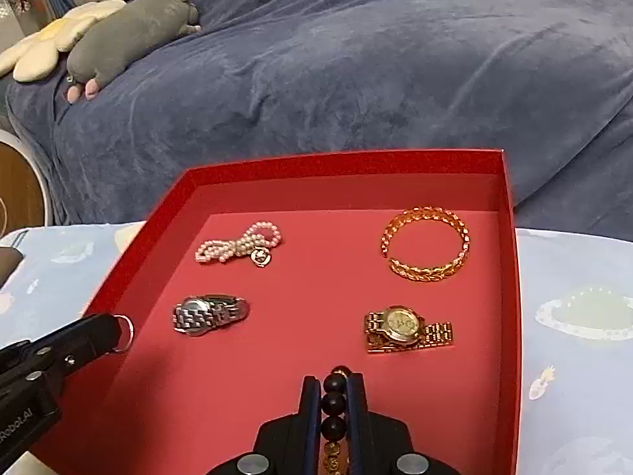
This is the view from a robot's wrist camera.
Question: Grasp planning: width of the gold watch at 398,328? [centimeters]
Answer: I'd say 2.2 centimeters.

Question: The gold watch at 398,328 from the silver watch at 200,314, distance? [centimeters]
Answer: Close to 12.4 centimeters.

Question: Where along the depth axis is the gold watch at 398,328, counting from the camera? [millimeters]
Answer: The camera is 198 millimeters from the gold watch at 398,328.

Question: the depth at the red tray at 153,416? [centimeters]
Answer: 21.4 centimeters.

